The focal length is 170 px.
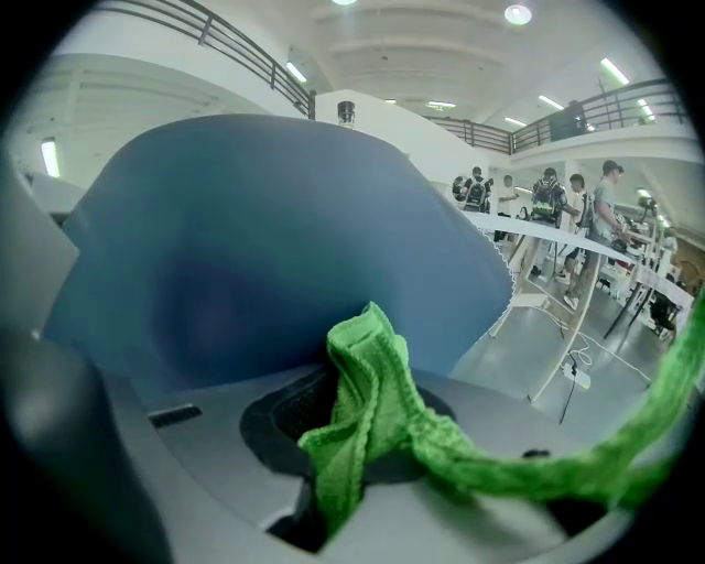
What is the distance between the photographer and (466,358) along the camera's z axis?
0.751 meters

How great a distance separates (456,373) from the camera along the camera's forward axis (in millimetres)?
681

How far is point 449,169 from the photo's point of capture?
2.833 metres

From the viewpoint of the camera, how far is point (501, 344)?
2.576 ft

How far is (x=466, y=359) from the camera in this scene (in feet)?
2.435

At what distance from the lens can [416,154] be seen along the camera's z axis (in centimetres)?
278.8

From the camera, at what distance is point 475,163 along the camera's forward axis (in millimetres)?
2713

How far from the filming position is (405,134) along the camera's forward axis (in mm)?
2652

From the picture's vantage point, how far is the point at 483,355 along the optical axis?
747 mm
